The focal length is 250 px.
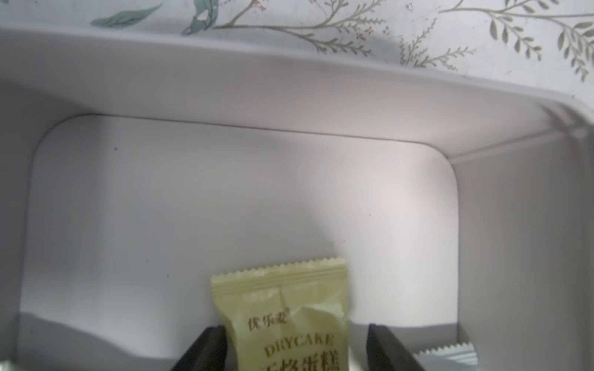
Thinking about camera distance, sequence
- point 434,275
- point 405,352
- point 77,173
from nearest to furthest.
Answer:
point 405,352 < point 77,173 < point 434,275

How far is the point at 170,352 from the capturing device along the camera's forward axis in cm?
9.6

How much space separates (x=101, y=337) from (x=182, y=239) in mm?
46

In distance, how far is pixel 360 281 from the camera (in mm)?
111

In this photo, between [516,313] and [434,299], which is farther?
[434,299]

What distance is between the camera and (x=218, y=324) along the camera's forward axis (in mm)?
100

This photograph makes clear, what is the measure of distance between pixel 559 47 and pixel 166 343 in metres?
0.239

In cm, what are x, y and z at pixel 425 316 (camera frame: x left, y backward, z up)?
(-6.0, -11.5, -5.8)

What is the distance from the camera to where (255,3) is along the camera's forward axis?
11.6 centimetres

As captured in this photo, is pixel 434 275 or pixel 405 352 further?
pixel 434 275

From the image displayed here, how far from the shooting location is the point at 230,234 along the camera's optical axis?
10.4 centimetres

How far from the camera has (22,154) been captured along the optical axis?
0.302ft

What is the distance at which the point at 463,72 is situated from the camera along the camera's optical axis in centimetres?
13.1

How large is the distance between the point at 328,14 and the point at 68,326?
16.6cm

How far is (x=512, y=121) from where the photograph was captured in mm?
81

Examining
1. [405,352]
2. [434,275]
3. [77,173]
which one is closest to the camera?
[405,352]

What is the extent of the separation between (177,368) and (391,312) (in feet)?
0.295

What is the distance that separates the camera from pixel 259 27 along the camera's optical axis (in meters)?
0.116

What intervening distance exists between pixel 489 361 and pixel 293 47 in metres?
0.151

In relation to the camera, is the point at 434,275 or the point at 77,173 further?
the point at 434,275

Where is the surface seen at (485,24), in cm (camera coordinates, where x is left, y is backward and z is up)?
(-9.8, -13.6, 7.8)

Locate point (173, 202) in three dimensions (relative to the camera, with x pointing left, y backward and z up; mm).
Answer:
(51, -101, -7)

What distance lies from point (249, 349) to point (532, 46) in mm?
198
